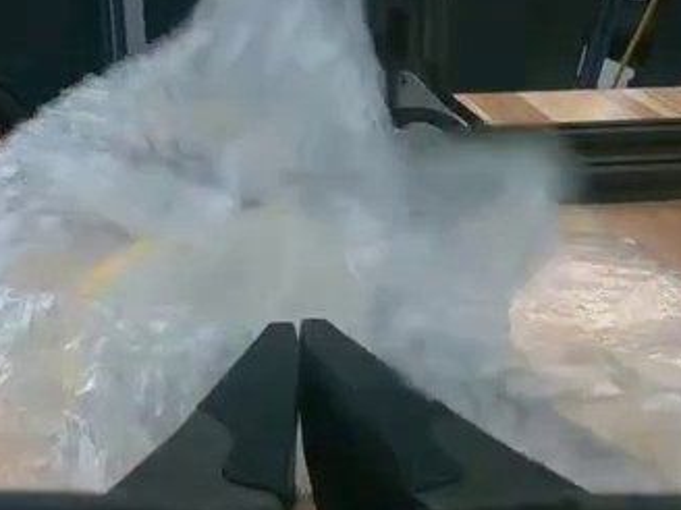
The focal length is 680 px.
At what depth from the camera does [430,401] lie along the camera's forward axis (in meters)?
0.08

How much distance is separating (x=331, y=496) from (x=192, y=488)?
0.03 meters

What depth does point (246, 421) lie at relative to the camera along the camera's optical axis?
0.07 meters

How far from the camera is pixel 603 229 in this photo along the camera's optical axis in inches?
14.92

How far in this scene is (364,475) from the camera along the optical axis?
74 millimetres

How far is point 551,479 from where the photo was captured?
0.06 m

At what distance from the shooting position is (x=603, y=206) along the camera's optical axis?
1.309ft

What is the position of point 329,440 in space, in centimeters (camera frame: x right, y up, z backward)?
(-0.2, -2.3, -8.5)

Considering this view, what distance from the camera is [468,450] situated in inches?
2.66

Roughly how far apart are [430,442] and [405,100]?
1.032ft

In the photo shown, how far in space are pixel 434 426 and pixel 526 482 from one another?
0.039 ft

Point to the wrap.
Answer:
(227, 229)

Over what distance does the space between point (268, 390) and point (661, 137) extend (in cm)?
41.0

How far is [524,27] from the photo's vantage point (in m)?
1.20

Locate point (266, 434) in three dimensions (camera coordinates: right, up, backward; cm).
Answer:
(-0.8, -1.8, -6.8)
